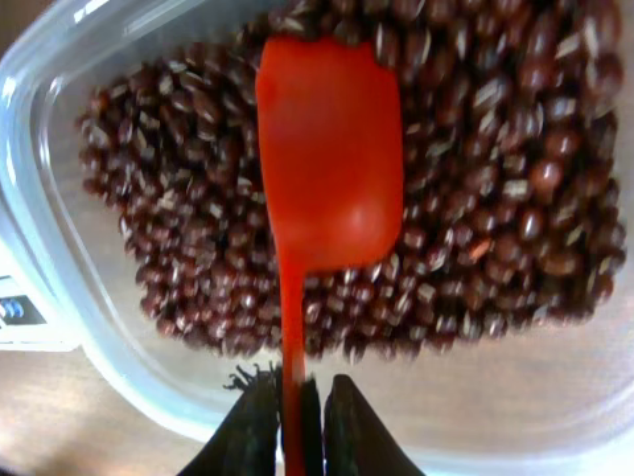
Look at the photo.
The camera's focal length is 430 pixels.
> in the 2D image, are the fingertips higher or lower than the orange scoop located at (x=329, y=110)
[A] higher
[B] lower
B
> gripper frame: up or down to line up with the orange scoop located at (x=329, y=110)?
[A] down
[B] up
B
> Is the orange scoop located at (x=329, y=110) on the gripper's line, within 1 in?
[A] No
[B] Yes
A
